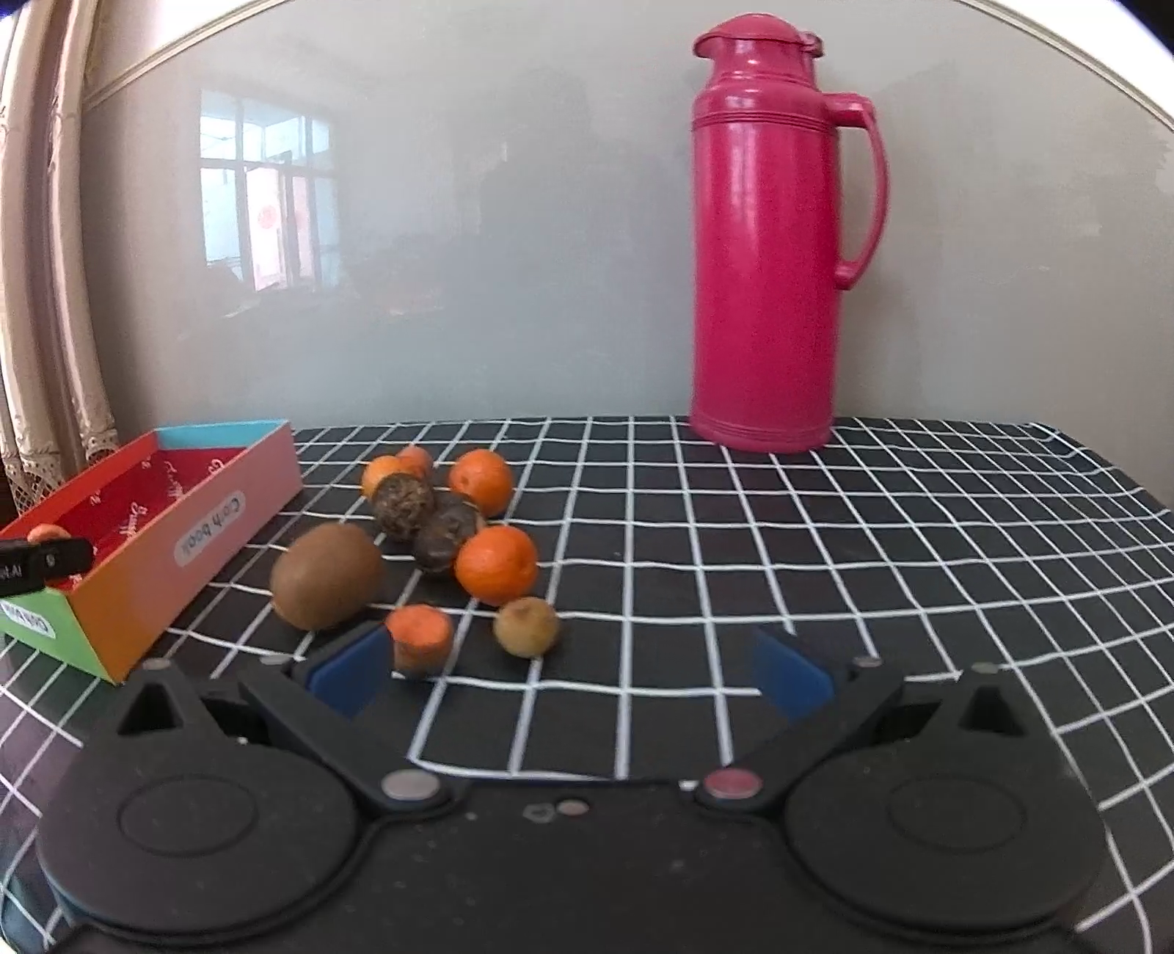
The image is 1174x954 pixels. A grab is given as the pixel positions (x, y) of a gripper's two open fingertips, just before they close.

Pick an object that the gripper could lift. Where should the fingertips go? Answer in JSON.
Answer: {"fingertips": [[479, 686], [583, 611]]}

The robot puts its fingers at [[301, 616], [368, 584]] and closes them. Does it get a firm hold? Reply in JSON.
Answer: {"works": false, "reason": "too_narrow"}

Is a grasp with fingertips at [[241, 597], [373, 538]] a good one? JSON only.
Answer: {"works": false, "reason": "misses"}

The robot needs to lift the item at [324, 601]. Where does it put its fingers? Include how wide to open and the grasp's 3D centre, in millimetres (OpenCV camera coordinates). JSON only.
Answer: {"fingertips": [[262, 630], [396, 562]], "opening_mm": 82, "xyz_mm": [-123, 48, 254]}

